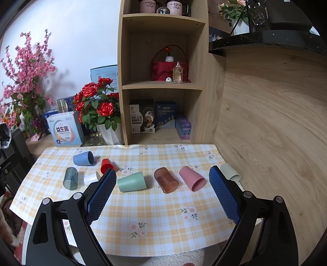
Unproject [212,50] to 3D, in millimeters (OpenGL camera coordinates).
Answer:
(260, 438, -504)

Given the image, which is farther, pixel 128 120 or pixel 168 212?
pixel 128 120

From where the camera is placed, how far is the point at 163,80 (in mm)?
753

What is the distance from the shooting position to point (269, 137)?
335 mm

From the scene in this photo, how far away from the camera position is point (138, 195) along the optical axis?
459 mm

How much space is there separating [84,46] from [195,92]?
945 millimetres

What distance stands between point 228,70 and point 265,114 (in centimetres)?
33.5

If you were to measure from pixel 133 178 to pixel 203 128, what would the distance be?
19.70 inches

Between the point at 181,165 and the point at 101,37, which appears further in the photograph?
the point at 101,37

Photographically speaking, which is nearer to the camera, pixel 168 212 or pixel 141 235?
pixel 141 235

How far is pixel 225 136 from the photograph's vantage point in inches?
25.07

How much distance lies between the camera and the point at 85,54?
0.720 m

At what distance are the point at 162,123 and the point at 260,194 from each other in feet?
2.722

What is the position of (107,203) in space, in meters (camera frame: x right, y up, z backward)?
(-0.211, -0.260, -0.408)

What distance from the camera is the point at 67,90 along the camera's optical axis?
2.745 feet

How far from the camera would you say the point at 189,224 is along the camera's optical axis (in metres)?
0.347

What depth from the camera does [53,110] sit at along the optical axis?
867 millimetres

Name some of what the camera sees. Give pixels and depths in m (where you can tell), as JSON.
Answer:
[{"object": "pale grey cup", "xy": [230, 171], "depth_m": 0.485}, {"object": "mint green cup", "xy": [131, 181], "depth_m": 0.449}, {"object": "wooden wall", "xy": [276, 123]}, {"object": "brown translucent cup", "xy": [166, 179], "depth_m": 0.456}, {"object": "pink cup", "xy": [192, 178], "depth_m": 0.466}]
